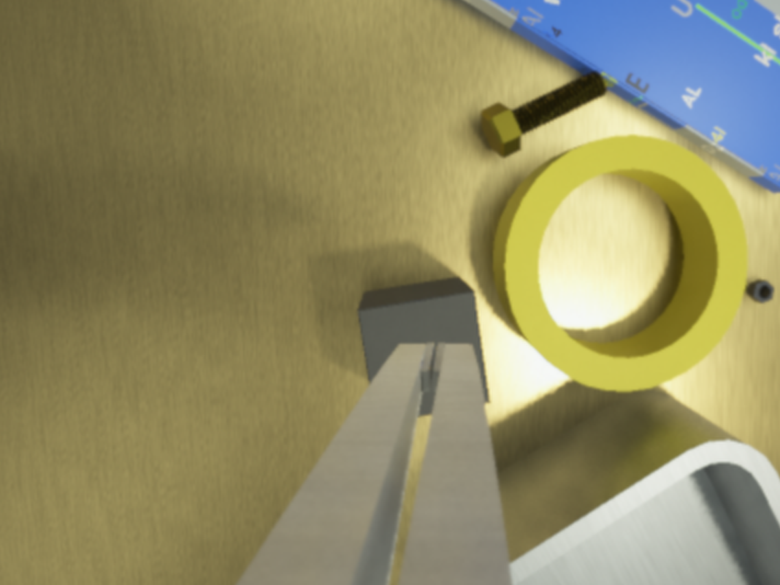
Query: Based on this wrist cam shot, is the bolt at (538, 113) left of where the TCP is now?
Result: no
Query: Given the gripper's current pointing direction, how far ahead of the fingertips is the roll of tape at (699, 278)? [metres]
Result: 0.091 m
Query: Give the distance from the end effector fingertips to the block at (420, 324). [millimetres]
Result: 44 mm
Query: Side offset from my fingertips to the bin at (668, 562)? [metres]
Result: right: 0.101 m
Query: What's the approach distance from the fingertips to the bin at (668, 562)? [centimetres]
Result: 7.8 cm
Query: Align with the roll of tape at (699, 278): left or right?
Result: right
